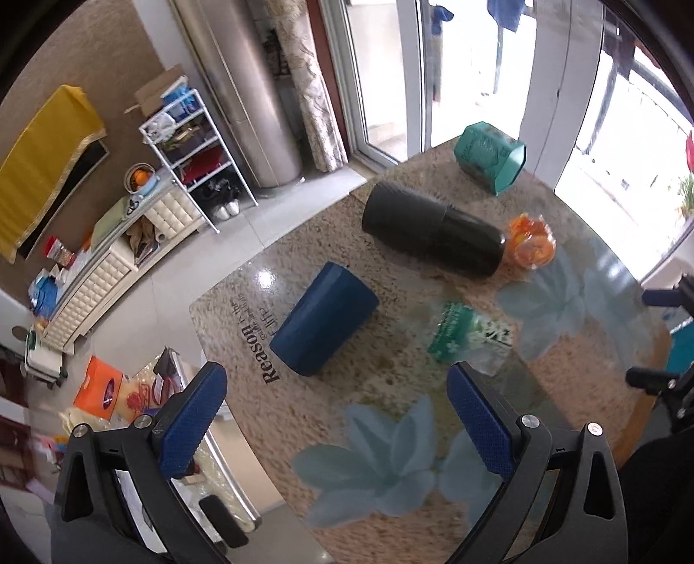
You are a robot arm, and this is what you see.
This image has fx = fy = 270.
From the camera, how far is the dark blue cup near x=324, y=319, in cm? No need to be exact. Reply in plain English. In camera coordinates, the dark blue cup near x=324, y=319 has a depth of 27cm.
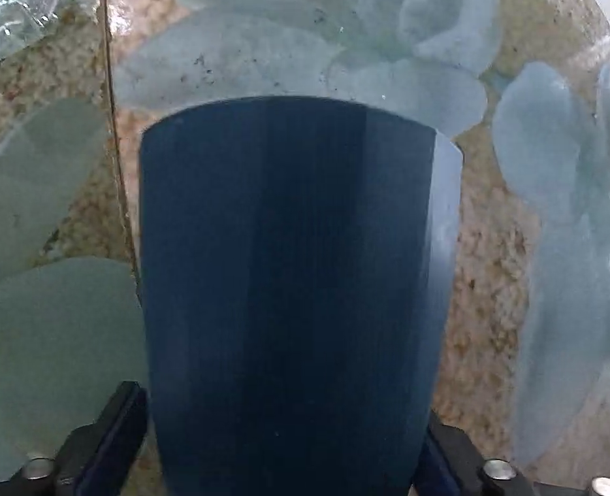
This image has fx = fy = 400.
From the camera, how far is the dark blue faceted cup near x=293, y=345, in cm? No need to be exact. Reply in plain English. In camera coordinates, the dark blue faceted cup near x=293, y=345 has a depth of 6cm.
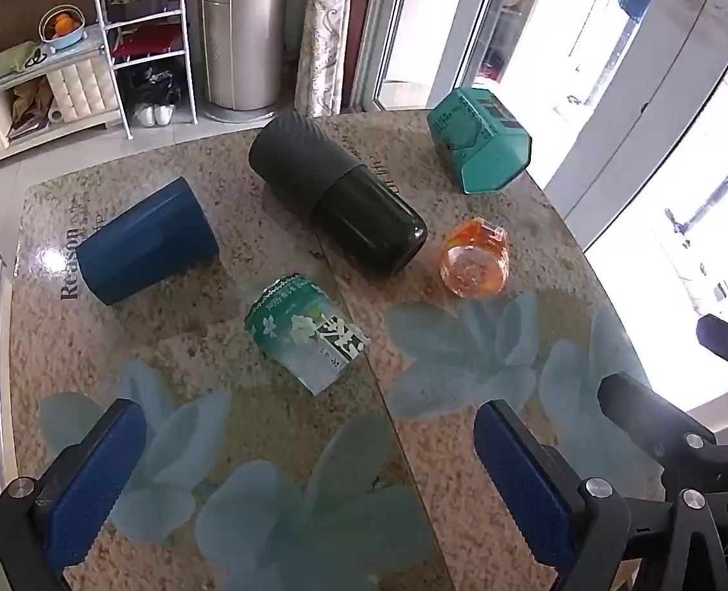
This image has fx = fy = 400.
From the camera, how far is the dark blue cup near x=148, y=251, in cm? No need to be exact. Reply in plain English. In camera coordinates, the dark blue cup near x=148, y=251 has a depth of 28cm.
